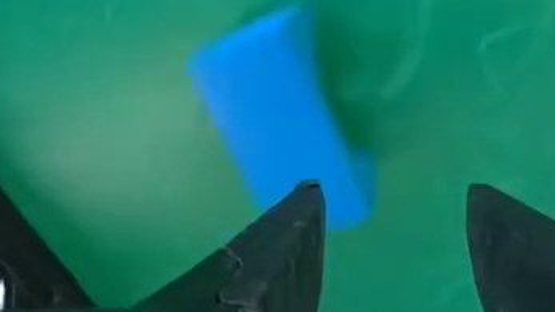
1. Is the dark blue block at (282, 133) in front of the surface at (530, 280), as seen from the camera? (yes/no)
no
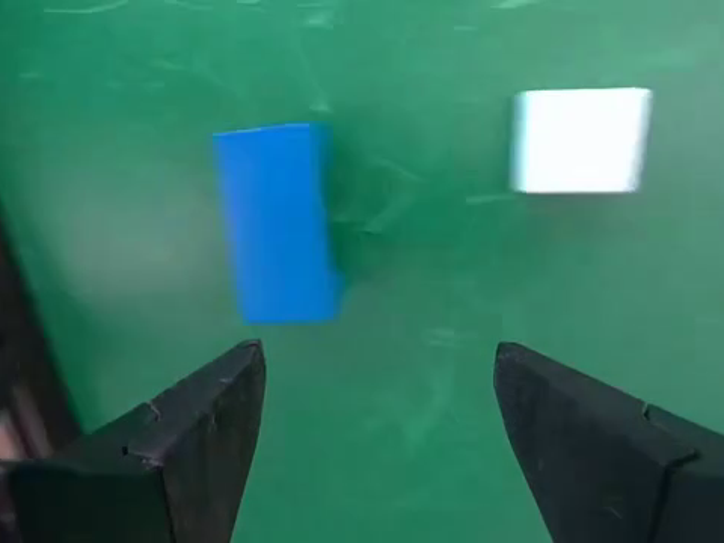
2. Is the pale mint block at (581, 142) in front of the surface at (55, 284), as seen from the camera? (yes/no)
yes
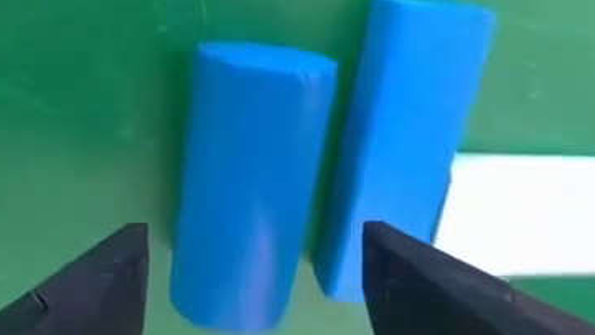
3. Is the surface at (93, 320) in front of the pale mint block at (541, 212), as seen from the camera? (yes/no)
yes
